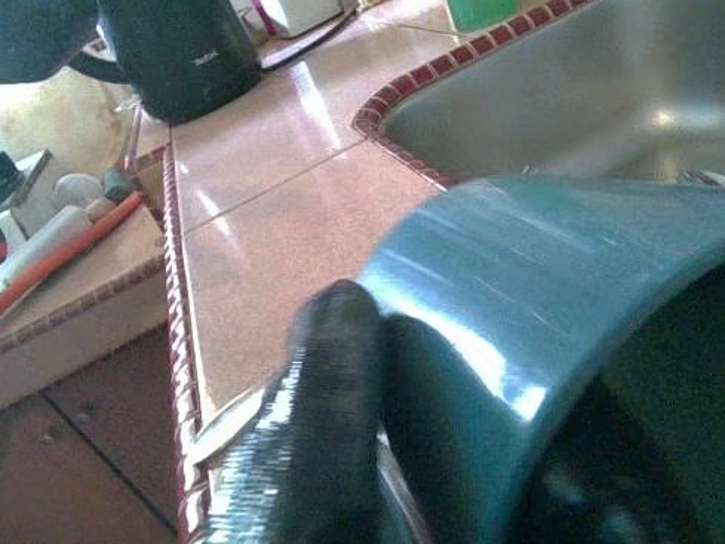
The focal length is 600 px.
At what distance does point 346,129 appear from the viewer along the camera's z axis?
446 mm

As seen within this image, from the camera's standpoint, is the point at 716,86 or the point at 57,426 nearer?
the point at 716,86

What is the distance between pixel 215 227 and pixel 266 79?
37.6 centimetres

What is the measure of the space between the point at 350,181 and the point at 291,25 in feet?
1.881

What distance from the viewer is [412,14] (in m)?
0.666

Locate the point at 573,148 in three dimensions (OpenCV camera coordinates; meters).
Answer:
(0.196, -0.115, 0.548)

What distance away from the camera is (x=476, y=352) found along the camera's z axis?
0.072 metres

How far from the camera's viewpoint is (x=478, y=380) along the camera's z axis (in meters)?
0.069

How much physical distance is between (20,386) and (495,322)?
778 mm

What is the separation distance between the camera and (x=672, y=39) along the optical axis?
50.4 cm

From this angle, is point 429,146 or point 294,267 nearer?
point 294,267

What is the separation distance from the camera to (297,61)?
0.713 m

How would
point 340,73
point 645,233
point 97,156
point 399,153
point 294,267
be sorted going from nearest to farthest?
point 645,233
point 294,267
point 399,153
point 340,73
point 97,156

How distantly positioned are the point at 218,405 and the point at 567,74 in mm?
435

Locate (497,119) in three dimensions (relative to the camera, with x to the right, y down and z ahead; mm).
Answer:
(118, -134, 519)

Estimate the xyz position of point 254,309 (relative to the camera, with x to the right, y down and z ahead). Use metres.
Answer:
(-0.052, 0.018, 0.286)

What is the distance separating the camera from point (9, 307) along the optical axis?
72.5cm

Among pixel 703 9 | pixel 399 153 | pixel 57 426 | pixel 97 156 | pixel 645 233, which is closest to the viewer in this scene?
pixel 645 233

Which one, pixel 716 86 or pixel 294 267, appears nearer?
pixel 294 267

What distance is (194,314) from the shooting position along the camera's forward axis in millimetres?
307

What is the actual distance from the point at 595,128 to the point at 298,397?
55.1 centimetres

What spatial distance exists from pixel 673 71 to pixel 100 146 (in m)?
0.927

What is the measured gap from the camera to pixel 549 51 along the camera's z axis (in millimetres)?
510
